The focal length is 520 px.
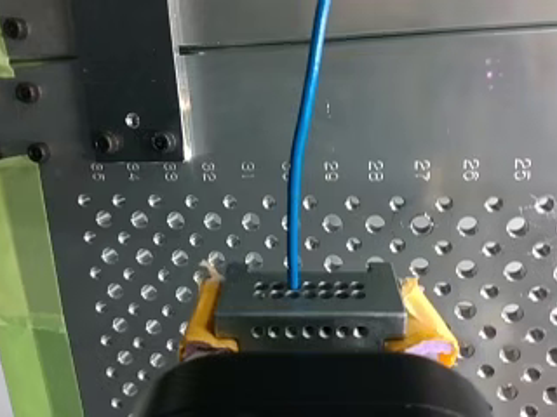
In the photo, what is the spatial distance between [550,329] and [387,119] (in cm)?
11.8

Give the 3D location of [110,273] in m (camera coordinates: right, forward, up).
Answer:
(-0.090, 0.284, -0.035)

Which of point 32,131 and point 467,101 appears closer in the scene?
point 467,101

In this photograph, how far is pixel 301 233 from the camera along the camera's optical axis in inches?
9.77

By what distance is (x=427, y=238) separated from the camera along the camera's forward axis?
23.2cm

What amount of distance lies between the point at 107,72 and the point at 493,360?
8.84 inches

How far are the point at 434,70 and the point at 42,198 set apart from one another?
0.678ft

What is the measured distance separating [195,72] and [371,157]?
0.089 metres

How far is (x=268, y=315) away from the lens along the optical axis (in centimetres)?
10.6

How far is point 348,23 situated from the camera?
21.9 cm

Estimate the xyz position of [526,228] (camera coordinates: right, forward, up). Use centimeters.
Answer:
(10.6, 22.0, -0.9)

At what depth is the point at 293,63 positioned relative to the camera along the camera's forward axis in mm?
230

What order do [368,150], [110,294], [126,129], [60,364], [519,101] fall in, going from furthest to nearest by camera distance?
1. [60,364]
2. [110,294]
3. [126,129]
4. [368,150]
5. [519,101]

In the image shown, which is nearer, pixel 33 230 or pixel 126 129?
pixel 126 129

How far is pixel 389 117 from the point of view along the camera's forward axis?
0.224m

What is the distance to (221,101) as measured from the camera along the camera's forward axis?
0.797ft

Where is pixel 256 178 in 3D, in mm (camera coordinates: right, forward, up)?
(-10, 248, 14)

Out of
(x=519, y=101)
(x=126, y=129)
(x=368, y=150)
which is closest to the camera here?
(x=519, y=101)

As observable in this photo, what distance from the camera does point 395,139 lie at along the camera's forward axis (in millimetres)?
226

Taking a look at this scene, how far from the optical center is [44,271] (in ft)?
0.969

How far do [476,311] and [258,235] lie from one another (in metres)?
0.107

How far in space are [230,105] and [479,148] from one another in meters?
0.111

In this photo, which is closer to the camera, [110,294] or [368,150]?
[368,150]
